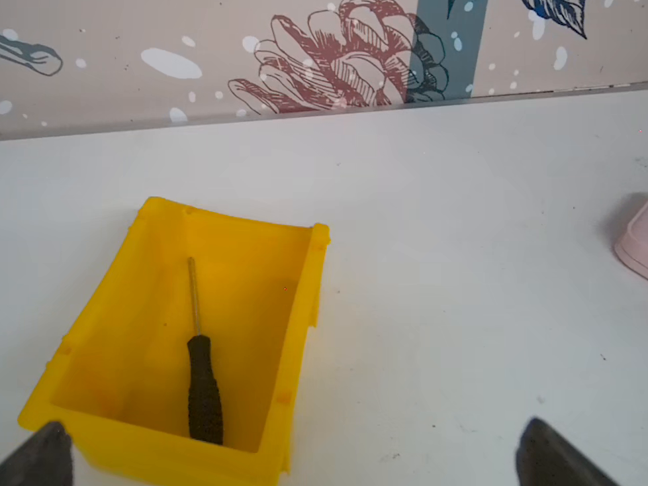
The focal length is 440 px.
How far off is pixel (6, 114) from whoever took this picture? Approx. 457 millimetres
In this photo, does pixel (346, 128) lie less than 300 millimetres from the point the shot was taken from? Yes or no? No
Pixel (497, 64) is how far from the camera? Approx. 554 millimetres
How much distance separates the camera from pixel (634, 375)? Approx. 325 millimetres
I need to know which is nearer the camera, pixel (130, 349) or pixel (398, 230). Pixel (130, 349)
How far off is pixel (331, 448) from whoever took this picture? Approx. 280 millimetres
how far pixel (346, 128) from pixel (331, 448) Approx. 308 millimetres
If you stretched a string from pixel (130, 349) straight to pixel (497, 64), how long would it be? Approx. 513 millimetres
